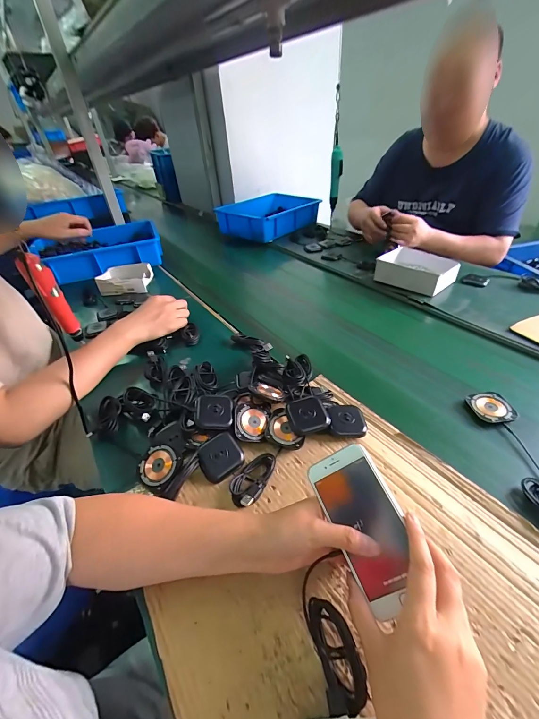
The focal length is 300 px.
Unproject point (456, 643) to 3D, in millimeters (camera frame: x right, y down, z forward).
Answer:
(129, 196, 209)

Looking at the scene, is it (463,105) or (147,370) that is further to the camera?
(463,105)

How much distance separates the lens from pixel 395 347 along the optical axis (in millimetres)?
681

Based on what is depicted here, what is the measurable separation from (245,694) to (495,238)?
46.87 inches

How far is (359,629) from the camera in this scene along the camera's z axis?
0.792 ft

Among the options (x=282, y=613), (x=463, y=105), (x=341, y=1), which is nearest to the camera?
(x=282, y=613)

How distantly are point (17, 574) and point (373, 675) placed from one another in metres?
0.298

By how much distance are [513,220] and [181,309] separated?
102.8 cm

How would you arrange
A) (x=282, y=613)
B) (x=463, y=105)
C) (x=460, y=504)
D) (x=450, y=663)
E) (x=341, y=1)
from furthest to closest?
(x=463, y=105), (x=341, y=1), (x=460, y=504), (x=282, y=613), (x=450, y=663)

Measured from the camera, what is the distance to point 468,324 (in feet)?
2.179

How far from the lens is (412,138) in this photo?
1.015 m

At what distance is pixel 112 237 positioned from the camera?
3.863 ft

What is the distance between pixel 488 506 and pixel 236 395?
1.220 ft

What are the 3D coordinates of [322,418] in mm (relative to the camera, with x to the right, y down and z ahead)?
(78, 88, 452)

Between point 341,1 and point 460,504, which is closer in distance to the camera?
point 460,504

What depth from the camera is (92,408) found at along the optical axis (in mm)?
571

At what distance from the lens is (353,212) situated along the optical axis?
1.178m

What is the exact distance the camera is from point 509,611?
11.42 inches

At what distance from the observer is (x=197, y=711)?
0.258 m

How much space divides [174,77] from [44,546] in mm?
1620

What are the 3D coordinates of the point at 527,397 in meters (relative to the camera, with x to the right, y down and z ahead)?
(0.446, 0.066, 0.525)

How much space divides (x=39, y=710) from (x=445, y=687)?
269 millimetres

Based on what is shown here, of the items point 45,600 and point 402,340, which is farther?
point 402,340
